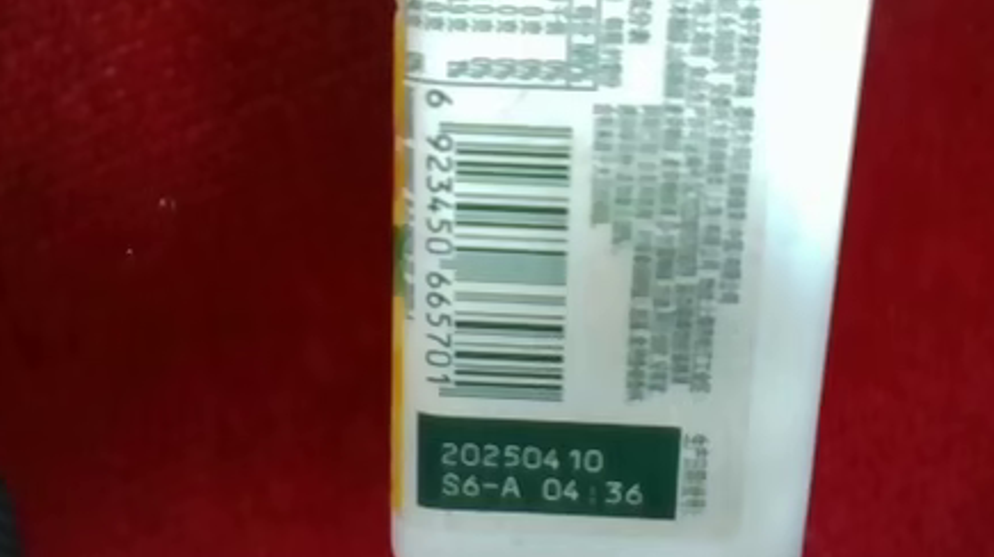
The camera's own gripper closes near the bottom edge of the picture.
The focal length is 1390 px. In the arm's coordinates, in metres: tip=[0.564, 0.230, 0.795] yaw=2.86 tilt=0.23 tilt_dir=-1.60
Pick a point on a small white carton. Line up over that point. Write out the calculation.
Small white carton: pixel (618, 224)
Going straight down, the gripper lands at: (579, 502)
Gap right in the image ~ 0.005 m
Gap up in the image ~ 0.027 m
Image right, in the arm's axes = (cos(yaw), sin(yaw)) = (cos(2.86), sin(2.86)) = (-0.961, 0.278)
Image up, in the arm's axes = (-sin(yaw), cos(yaw)) = (-0.278, -0.961)
Move = gap right * image right + gap up * image up = 0.005 * (-0.961, 0.278) + 0.027 * (-0.278, -0.961) = (-0.012, -0.025) m
Goal = tip + move = (0.564, 0.230) + (-0.012, -0.025) = (0.552, 0.205) m
Length of the move = sqrt((-0.012)**2 + (-0.025)**2) = 0.028 m
Lined up already (within 0.02 m)? 0.028 >= 0.02, so no
